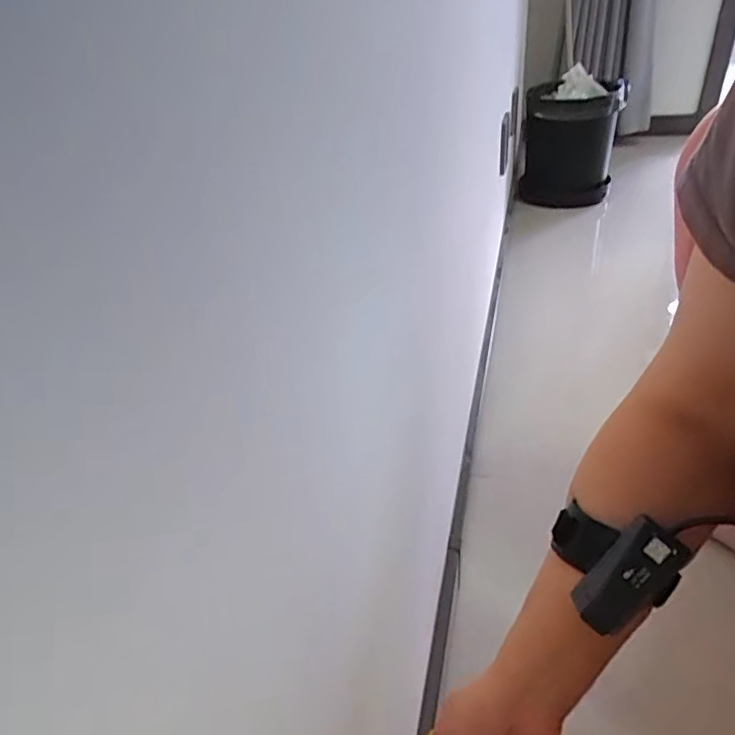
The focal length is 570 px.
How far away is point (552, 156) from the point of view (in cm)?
150.4

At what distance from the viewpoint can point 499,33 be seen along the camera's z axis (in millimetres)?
1063

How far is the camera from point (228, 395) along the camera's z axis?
44.90 inches

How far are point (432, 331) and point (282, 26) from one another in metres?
0.985

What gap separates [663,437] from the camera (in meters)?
0.370

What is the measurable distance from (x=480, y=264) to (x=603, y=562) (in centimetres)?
108.5

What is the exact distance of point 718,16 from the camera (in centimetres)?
185.4

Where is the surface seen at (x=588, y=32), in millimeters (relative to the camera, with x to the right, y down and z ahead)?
(712, -1082, 1831)

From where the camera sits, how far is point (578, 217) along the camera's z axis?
153.5cm

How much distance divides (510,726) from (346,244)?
81.4cm

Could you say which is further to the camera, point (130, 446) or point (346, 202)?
point (130, 446)

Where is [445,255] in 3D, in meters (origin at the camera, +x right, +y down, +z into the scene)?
(0.174, -0.252, 1.276)

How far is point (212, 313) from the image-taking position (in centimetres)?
95.8

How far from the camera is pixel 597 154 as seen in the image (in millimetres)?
1522

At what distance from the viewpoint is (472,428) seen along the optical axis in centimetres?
72.9

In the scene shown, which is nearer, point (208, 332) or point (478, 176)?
point (208, 332)

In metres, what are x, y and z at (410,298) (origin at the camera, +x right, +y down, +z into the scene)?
(0.097, -0.157, 1.293)

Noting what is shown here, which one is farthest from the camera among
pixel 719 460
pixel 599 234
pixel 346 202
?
pixel 599 234

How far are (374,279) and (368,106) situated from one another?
17.43 inches

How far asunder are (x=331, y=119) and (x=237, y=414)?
0.652 metres

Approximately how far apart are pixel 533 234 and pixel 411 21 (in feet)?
2.669

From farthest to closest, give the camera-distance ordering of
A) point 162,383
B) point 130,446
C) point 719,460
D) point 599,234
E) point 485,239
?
point 599,234 > point 485,239 > point 130,446 > point 162,383 > point 719,460

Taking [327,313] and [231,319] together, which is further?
[327,313]
